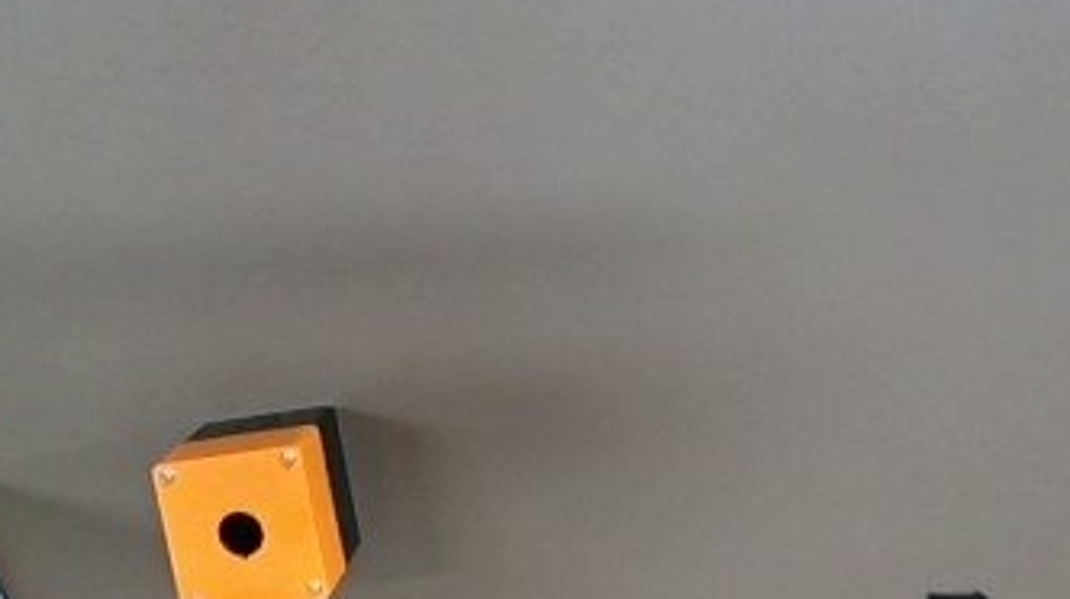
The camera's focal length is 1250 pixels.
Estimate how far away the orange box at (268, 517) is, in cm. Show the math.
Actual span: about 8.4 cm
Opposite edges: (164, 535), (346, 505)
Span in the image = sqrt((346 - 164)^2 + (535 - 505)^2) = 184 px
Depth = focal length * actual span / span in the image = 1250 * 8.4 / 184 = 57.1 cm
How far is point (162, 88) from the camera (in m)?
0.623
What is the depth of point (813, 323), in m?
0.629
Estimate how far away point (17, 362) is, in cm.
64.1
